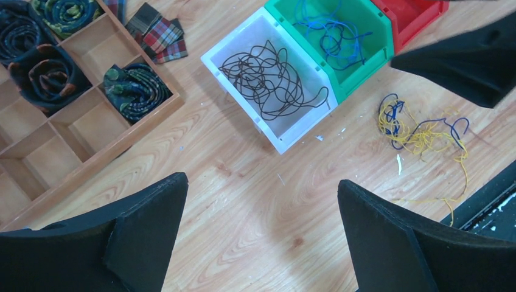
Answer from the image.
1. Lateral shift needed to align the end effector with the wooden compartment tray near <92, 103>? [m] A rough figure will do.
Approximately 0.28 metres to the left.
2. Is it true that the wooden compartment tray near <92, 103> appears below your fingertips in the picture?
No.
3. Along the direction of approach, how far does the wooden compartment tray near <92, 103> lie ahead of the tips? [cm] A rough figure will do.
Around 24 centimetres to go.
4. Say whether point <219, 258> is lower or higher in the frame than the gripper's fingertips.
In the frame, point <219, 258> appears lower than the gripper's fingertips.
